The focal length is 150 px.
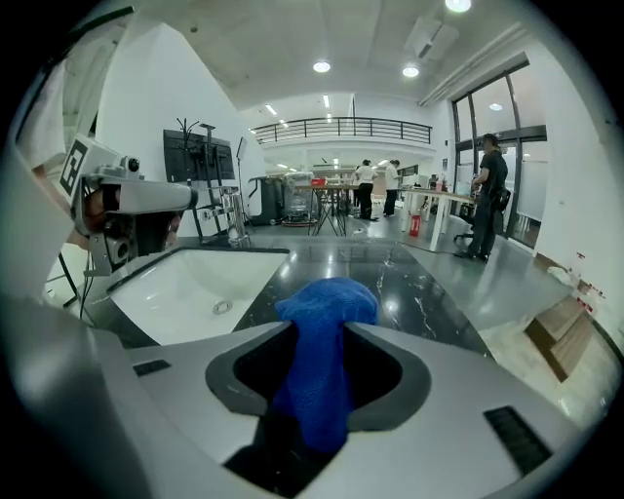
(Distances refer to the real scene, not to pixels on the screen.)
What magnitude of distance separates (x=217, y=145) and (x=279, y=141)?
13.532ft

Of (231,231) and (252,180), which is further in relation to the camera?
(252,180)

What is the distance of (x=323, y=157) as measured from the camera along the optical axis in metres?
5.736

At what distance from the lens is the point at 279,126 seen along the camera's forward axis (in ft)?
15.856

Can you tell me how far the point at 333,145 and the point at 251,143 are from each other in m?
3.228

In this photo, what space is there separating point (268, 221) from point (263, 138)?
458.5cm

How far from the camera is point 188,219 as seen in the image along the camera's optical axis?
1.705 m

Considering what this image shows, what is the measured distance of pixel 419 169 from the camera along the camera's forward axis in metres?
5.325

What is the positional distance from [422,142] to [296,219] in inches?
230.30

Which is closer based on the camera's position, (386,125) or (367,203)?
(367,203)

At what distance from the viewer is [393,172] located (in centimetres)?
333.8

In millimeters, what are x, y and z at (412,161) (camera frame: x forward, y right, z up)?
(5147, 4220, 3937)

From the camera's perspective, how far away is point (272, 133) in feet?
16.060

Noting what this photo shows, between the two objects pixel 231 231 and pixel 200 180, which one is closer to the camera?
pixel 231 231

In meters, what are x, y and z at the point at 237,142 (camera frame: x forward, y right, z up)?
(2.431, -1.632, 2.258)

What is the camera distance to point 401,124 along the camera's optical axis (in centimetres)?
408.5

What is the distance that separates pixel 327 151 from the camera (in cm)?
515.9
